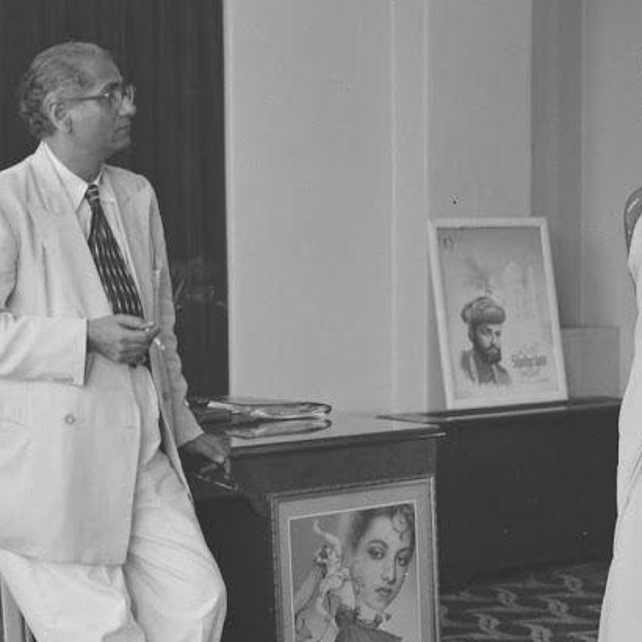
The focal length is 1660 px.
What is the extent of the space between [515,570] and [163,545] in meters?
2.99

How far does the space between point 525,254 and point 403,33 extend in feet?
3.25

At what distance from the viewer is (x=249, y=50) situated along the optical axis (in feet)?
19.6

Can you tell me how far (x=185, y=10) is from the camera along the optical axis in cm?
580

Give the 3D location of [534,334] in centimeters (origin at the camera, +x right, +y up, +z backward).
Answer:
(84, -5, -653)

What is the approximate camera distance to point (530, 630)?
17.8 feet

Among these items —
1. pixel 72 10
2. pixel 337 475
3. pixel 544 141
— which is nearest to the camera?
pixel 337 475

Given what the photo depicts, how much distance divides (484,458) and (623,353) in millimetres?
1047

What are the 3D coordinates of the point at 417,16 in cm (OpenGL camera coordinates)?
(36, 115, -632)

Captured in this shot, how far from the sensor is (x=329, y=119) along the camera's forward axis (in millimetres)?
6186

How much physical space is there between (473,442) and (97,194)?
281cm

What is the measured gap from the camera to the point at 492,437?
6.17 metres

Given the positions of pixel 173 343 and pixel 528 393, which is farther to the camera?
pixel 528 393

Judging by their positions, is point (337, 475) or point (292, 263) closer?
point (337, 475)

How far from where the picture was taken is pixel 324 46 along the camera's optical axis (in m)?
6.16

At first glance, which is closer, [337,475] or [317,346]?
[337,475]

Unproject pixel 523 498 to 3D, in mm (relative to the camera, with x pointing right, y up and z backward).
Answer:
(767, -671, -6252)

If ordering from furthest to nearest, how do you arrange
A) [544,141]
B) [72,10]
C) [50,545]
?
[544,141] → [72,10] → [50,545]

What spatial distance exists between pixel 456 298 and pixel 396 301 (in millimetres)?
228

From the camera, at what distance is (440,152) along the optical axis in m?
6.38

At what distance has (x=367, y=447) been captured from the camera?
4189 mm

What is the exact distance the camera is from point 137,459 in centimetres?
347

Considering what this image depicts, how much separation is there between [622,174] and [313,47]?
59.7 inches
